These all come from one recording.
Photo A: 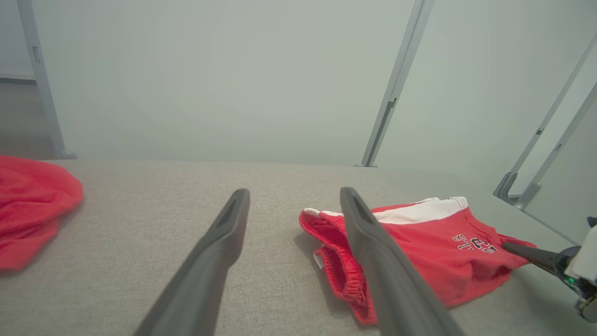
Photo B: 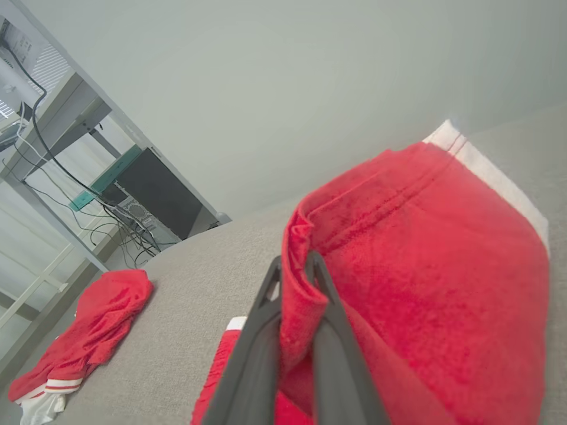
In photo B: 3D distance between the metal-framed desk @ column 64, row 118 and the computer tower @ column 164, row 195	0.731 m
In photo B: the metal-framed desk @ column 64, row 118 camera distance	0.903 m
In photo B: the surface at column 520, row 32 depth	0.447 m
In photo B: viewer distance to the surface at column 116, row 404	0.295 m
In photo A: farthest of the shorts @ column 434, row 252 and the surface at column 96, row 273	The shorts @ column 434, row 252
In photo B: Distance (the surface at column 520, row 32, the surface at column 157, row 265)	0.721 m
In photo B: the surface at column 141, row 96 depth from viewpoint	0.714 m
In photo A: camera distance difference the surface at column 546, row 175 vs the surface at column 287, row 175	0.617 m
